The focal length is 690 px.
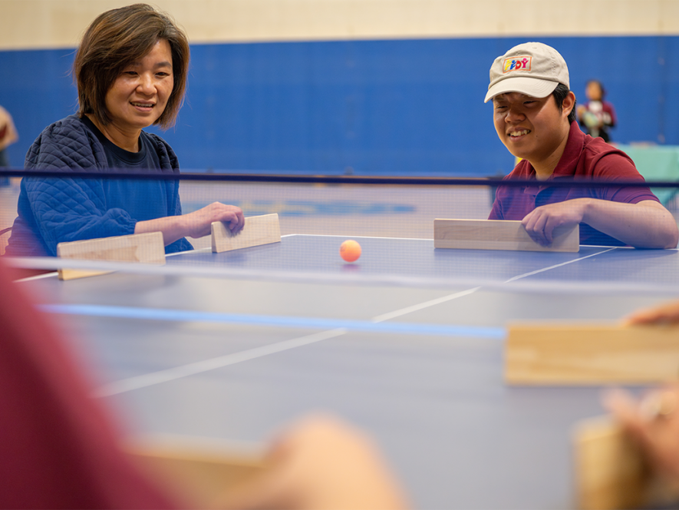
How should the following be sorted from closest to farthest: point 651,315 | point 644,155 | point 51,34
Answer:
point 651,315 < point 644,155 < point 51,34

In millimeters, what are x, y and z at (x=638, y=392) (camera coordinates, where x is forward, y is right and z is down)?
(925, 405, 185)

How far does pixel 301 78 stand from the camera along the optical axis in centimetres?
1066

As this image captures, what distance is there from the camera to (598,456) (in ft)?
1.98

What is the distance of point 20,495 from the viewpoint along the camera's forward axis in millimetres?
201

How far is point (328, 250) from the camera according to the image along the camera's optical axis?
97.9 inches

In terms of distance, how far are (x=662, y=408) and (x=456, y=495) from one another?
213 millimetres

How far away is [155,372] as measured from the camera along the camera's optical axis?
103 cm

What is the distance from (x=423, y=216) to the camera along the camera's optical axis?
3.40 metres

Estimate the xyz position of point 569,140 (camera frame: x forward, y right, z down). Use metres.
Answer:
(2.73, 0.92, -0.46)

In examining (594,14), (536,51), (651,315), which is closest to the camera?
(651,315)

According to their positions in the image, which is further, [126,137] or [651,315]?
[126,137]

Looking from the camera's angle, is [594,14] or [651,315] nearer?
[651,315]

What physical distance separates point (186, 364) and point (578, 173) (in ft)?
6.73

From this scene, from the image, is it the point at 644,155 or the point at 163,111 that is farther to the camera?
the point at 644,155

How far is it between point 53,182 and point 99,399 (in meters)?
2.24

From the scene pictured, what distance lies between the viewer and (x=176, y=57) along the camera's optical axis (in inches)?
112

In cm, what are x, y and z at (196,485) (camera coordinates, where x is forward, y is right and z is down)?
(63, -13, 21)

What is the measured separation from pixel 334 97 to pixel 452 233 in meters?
8.51

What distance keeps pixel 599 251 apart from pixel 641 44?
8.50 m

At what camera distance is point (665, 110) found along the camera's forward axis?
9694 millimetres

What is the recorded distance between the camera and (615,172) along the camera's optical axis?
8.28 feet

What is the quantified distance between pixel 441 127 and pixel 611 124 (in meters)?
2.51
